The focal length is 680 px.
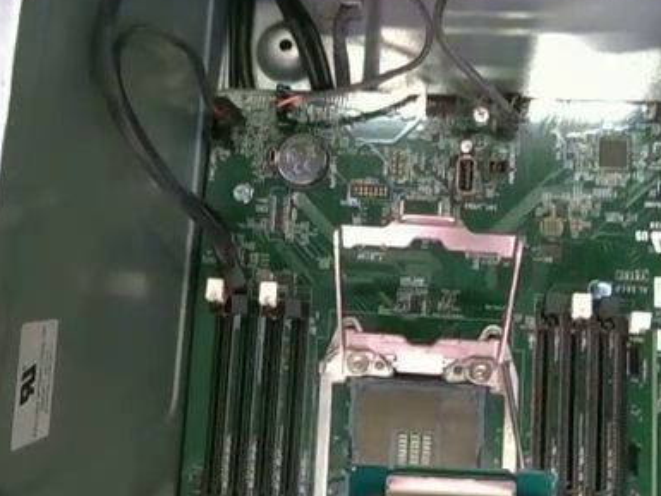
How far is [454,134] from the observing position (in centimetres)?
26.6

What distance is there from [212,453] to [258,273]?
0.235 ft

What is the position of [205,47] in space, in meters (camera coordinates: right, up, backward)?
(-0.049, 0.080, -0.268)

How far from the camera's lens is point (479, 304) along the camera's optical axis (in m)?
0.264

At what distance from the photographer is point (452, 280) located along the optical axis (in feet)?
0.869

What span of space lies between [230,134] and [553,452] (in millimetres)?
176

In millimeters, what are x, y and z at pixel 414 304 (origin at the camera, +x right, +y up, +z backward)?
(33, -22, -265)

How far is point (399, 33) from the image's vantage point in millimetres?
274

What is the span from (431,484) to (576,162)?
158 mm

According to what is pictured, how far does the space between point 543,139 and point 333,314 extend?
0.353 ft

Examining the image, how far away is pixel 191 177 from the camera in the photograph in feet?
0.861

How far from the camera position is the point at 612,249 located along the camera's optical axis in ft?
0.862

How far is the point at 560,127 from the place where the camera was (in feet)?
0.868

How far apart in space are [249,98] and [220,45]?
26mm

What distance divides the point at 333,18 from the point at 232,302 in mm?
123

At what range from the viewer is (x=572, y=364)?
0.861ft

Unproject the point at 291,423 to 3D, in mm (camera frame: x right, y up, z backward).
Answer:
(-15, -67, -265)

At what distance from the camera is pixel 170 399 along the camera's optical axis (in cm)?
25.3
